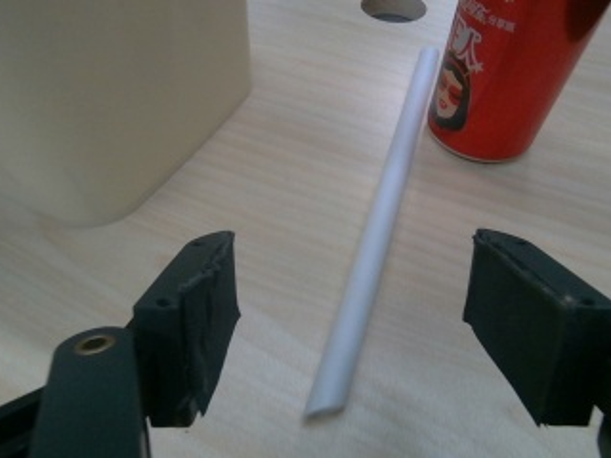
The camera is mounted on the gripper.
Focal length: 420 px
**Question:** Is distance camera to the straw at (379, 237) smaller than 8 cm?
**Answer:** Nope.

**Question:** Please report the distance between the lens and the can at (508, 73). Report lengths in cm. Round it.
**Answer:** 17 cm.

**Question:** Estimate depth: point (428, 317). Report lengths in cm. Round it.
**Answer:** 16 cm.

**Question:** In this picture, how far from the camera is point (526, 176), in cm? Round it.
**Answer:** 21 cm.

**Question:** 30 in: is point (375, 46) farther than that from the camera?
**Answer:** Nope.

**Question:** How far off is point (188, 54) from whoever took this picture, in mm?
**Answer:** 181 mm.

